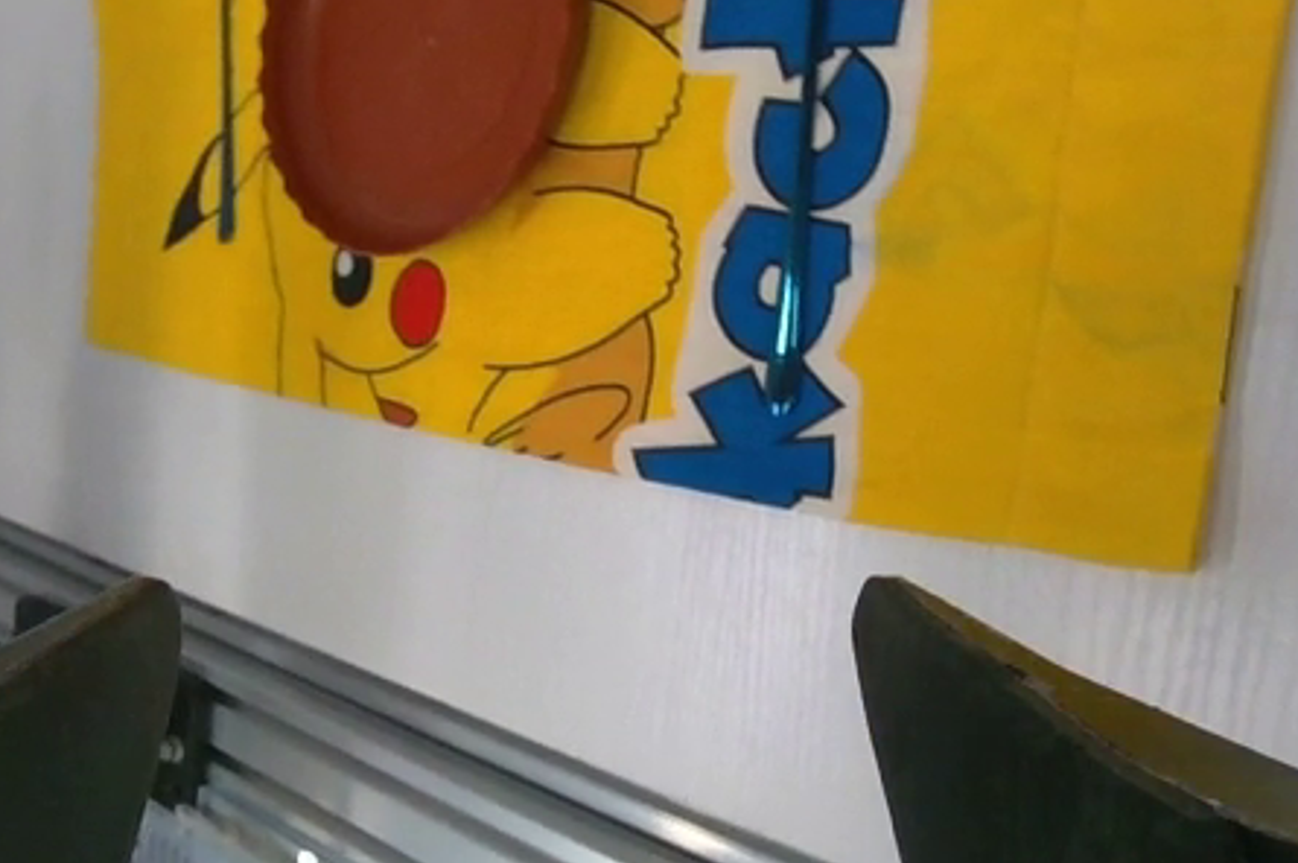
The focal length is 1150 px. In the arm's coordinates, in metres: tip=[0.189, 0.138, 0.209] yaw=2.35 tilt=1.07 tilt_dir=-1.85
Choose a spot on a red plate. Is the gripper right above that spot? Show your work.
Red plate: at (421, 10)
Spot straight below the gripper: (1028, 522)
Offset right in the image ≈ -0.227 m
Offset up in the image ≈ 0.187 m
Image right, in the arm's axes = (cos(yaw), sin(yaw)) = (cos(2.35), sin(2.35)) = (-0.703, 0.711)
Image up, in the arm's axes = (-sin(yaw), cos(yaw)) = (-0.711, -0.703)
Move = offset right × image right + offset up × image up = -0.227 × (-0.703, 0.711) + 0.187 × (-0.711, -0.703) = (0.027, -0.293) m
New position = tip + move = (0.189, 0.138) + (0.027, -0.293) = (0.216, -0.155) m
Length of the move = √(0.027² + (-0.293)²) = 0.294 m
Lined up (within 0.02 m)? 0.294 ≥ 0.02, so no
